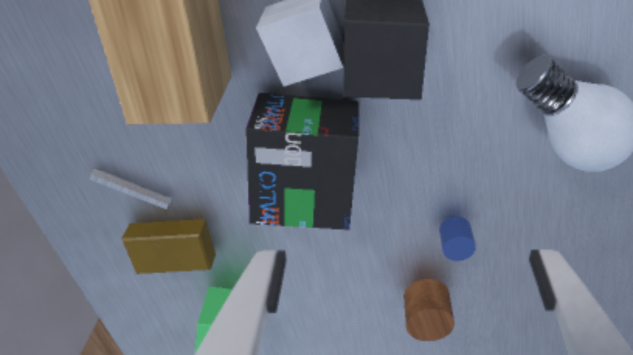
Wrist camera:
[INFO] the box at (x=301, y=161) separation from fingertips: 17.5 cm
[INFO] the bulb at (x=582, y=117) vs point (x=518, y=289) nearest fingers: the bulb at (x=582, y=117)
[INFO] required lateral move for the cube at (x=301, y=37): left
